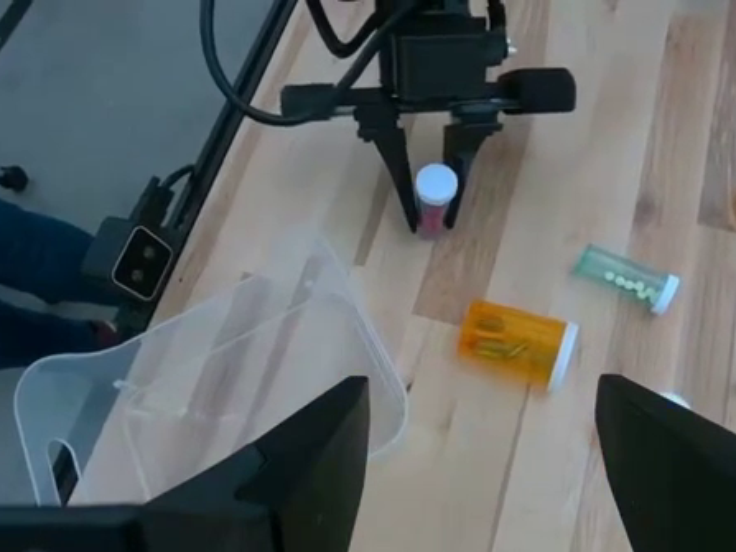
If you measured the yellow-orange bottle seen at (521, 343) with a tape, what would you get along its longest side?
(A) 7.0 centimeters
(B) 4.6 centimeters
A
How wide does the hand have to open to take the white cap seen at (437, 178)?
(A) 2.7 centimeters
(B) 1.7 centimeters
A
Width across the yellow-orange bottle seen at (521, 343), please.
(A) 4.1 centimeters
(B) 6.5 centimeters
A
How far do you reckon the white cap seen at (437, 178) is from the yellow-orange bottle seen at (521, 343)?
(A) 11.6 centimeters
(B) 5.7 centimeters
A
Give the depth of the white cap seen at (437, 178) relative to the camera.
(A) 15.9 centimeters
(B) 7.4 centimeters
(C) 34.1 centimeters
(D) 73.1 centimeters
C
